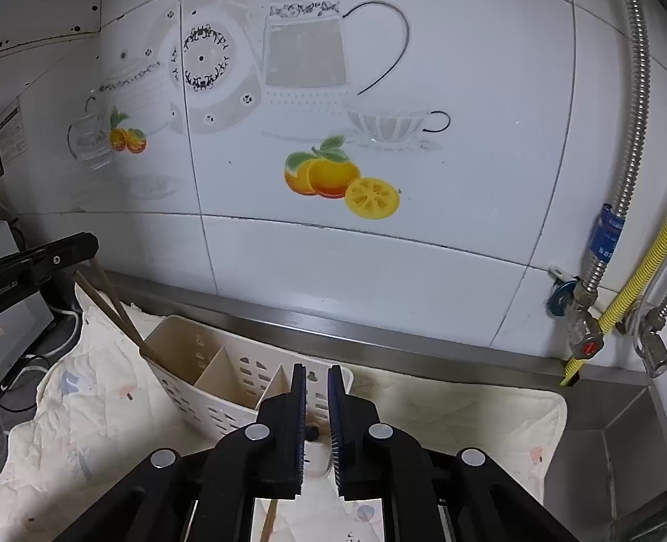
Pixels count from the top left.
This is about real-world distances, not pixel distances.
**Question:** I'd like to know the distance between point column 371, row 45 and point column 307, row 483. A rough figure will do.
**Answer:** 16 inches

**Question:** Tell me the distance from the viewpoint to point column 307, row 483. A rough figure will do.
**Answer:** 11 inches

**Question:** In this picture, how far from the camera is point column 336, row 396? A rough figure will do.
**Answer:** 4 inches

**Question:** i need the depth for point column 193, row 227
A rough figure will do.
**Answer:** 12 inches

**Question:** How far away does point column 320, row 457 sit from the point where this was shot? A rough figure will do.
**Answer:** 10 inches

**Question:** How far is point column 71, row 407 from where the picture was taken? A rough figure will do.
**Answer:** 11 inches

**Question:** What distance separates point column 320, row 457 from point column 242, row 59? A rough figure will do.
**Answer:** 14 inches

